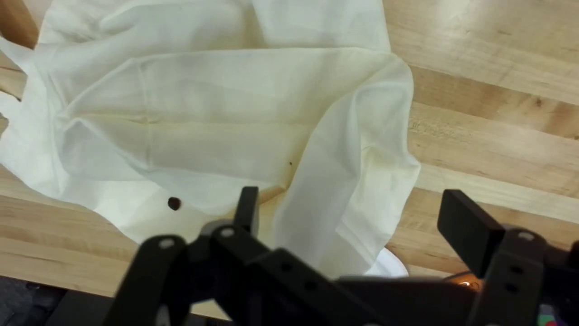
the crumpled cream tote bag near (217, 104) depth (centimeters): 21.9
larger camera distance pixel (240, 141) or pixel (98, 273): pixel (98, 273)
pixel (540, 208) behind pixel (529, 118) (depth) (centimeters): 4.9
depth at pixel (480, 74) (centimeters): 24.0
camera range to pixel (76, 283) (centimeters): 46.2
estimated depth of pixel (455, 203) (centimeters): 14.6
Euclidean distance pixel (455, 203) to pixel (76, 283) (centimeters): 50.9
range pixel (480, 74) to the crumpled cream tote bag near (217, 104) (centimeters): 18.8
